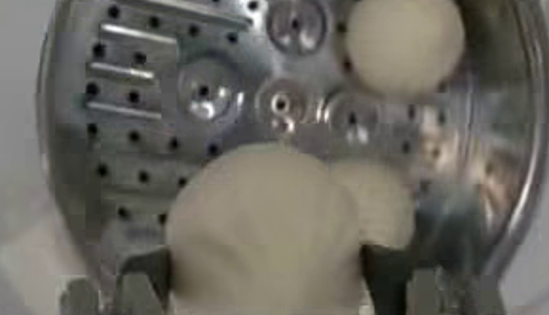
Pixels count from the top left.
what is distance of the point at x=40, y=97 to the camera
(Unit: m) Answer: 0.284 meters.
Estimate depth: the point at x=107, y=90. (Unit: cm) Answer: 35.9 centimeters.
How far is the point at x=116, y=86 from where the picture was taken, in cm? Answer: 36.1 centimeters.
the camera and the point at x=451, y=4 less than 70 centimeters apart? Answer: Yep.
